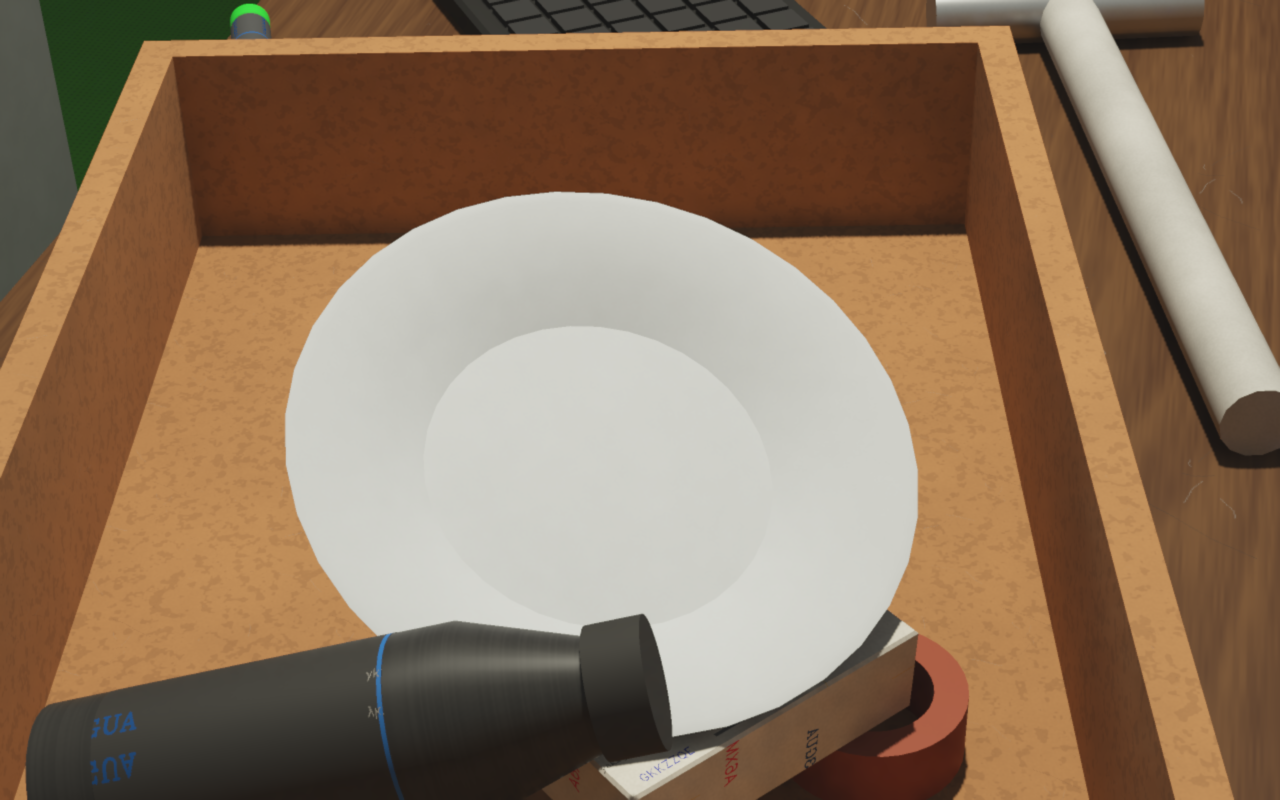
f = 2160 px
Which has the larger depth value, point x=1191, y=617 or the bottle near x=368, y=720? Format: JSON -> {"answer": "point x=1191, y=617"}
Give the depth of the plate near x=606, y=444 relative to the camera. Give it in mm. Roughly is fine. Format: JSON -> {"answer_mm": 555}
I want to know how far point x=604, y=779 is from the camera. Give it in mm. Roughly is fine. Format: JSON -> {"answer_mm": 497}
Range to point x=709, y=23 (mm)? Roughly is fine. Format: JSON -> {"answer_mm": 888}
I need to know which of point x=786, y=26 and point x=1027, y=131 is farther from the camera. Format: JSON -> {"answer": "point x=786, y=26"}
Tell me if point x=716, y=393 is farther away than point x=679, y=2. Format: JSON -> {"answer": false}
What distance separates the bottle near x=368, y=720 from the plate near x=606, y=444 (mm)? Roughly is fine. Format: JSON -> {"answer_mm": 125}
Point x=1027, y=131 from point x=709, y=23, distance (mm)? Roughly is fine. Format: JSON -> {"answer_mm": 234}
